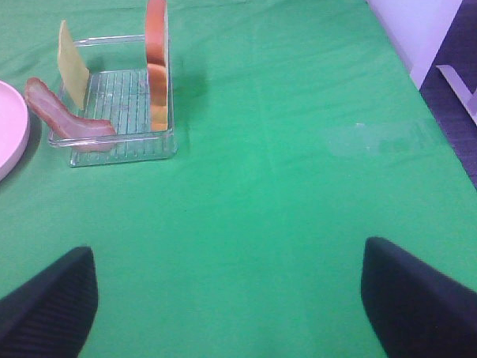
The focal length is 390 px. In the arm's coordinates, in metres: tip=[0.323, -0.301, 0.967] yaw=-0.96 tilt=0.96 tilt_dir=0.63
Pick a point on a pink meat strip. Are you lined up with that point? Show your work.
Pink meat strip: at (43, 101)
Going straight down, the gripper lands: below the image
Error right in the image ≈ -0.187 m
Error up in the image ≈ 0.249 m
Image right, in the arm's axes = (cos(yaw), sin(yaw)) = (cos(-0.96), sin(-0.96)) = (0.574, -0.819)
Image up, in the arm's axes = (-sin(yaw), cos(yaw)) = (0.819, 0.574)
Move = error right × image right + error up × image up = -0.187 × (0.574, -0.819) + 0.249 × (0.819, 0.574) = (0.097, 0.296) m
Target = tip + move = (0.323, -0.301) + (0.097, 0.296) = (0.420, -0.005) m
Length of the move = √(0.097² + 0.296²) = 0.311 m
Lined up (within 0.02 m)? 0.311 ≥ 0.02, so no
